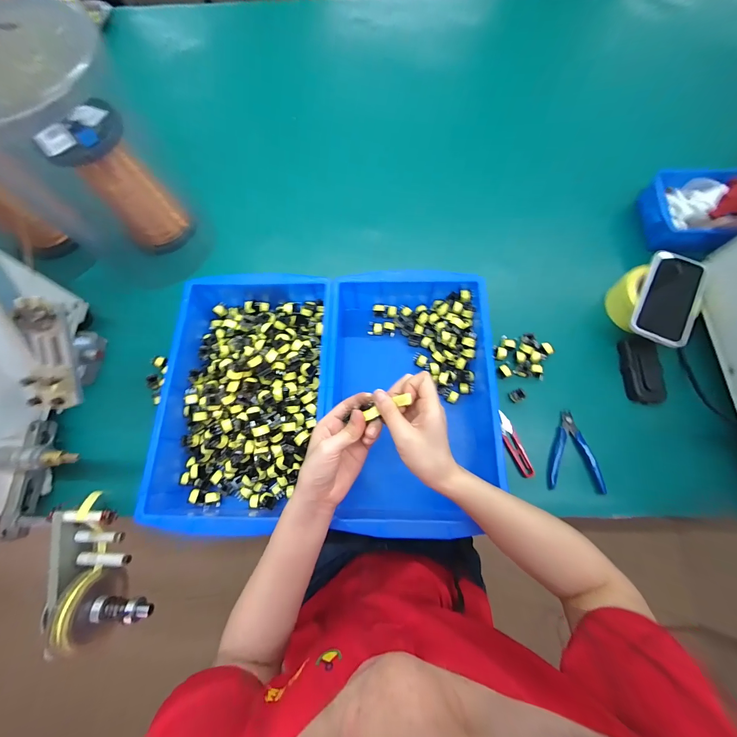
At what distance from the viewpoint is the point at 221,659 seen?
1.105 ft

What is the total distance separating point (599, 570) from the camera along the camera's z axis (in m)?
0.329

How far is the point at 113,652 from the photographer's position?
54.5 centimetres

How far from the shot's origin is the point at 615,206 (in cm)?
68.4

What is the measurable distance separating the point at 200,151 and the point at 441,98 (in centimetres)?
73.5

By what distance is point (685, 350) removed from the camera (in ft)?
1.605

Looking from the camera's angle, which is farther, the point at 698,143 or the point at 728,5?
the point at 728,5

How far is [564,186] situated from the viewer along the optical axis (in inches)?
31.11

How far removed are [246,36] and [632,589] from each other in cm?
142.4

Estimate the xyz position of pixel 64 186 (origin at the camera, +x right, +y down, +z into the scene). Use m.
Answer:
(-0.457, -0.274, 0.482)

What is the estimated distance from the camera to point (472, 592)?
1.607 feet

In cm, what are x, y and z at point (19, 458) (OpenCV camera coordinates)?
(-42.5, 11.0, 39.1)

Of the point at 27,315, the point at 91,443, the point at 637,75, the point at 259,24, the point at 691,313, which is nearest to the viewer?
the point at 27,315

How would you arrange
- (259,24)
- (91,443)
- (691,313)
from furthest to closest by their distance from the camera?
(259,24) > (91,443) > (691,313)

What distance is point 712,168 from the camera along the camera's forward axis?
54.1cm

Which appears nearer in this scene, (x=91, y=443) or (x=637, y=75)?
(x=91, y=443)

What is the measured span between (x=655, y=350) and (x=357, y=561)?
0.571 meters

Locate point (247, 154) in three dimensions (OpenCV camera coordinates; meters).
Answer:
(-0.390, -0.689, 1.029)

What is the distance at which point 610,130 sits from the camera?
0.700 meters

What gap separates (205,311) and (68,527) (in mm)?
348

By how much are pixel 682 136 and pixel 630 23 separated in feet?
1.041

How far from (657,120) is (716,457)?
64.0 cm

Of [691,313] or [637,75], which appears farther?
[637,75]
